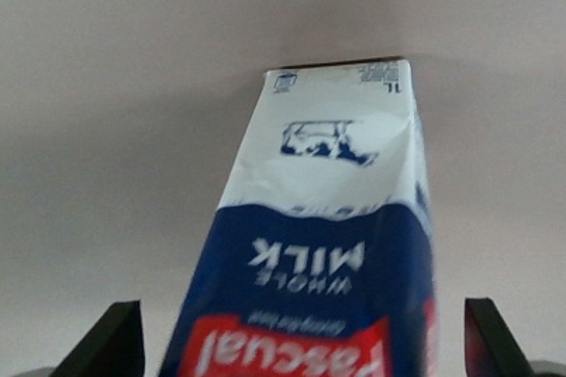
vertical distance from gripper axis to the milk located at (324, 251) (gripper frame)? 16 mm up
What lateral correction lines the TCP up with the milk located at (324, 251)? 6 mm to the right
Along the gripper's forward direction, how far do the fingertips have left to the milk located at (324, 251)? 5 mm
